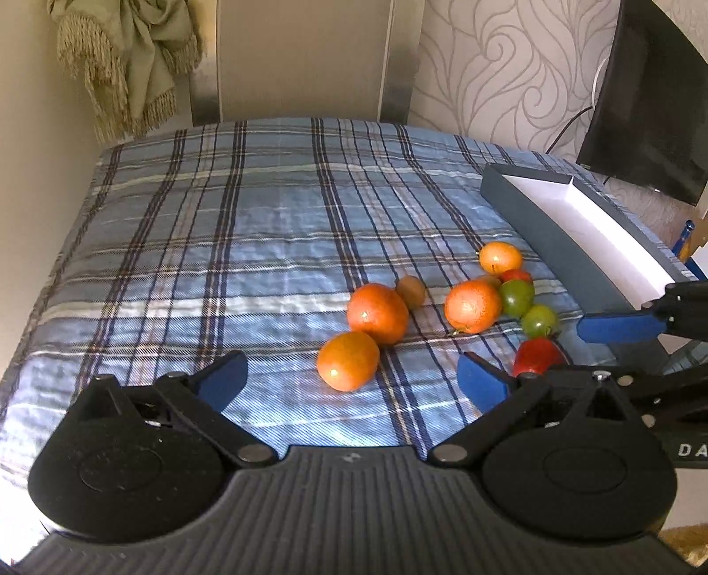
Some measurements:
Measuring each object's horizontal distance from the right edge of the image, which is closer, the orange seen at column 348, row 362 or the red fruit seen at column 536, row 354? Return JSON.
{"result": "the red fruit"}
To carry the red fruit seen at column 536, row 354 over to the orange seen at column 348, row 362, should the arm head toward the left side of the frame? Return JSON.
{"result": "yes"}
